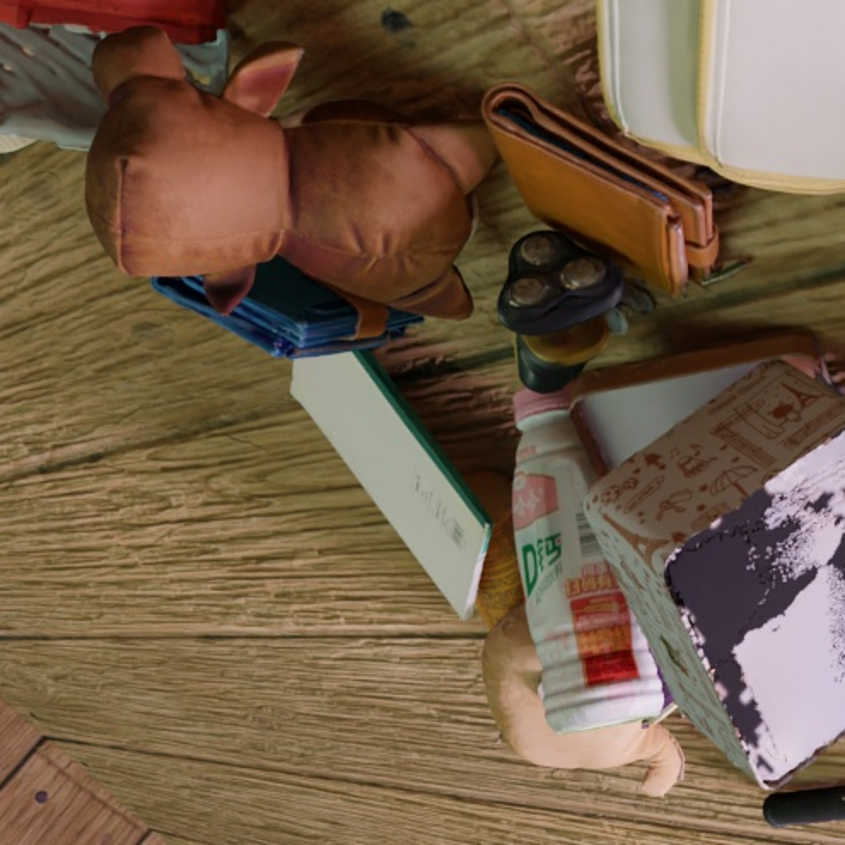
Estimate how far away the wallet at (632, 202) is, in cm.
70.6
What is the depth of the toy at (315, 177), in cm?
77.5
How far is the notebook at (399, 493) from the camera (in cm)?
100.5
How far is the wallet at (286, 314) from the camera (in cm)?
88.5
